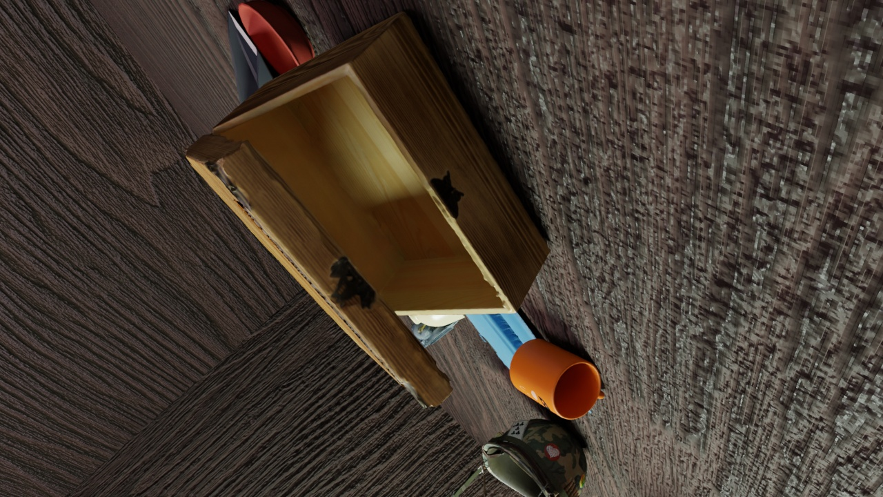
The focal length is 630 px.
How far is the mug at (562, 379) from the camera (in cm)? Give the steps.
Edge pixels: (514, 352), (595, 403)
Physical size ≈ 12.7 cm
Size in the image = √((595 − 514)² + (403 − 352)²) = 96 px
Distance from the camera = focal length × physical size / size in the image = 630 × 12.7 / 96 = 83.3 cm
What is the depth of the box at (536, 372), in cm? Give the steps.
Edge pixels: (467, 315), (595, 404)
Physical size ≈ 23.8 cm
Size in the image = √((595 − 467)² + (404 − 315)²) = 156 px
Distance from the camera = focal length × physical size / size in the image = 630 × 23.8 / 156 = 96.1 cm
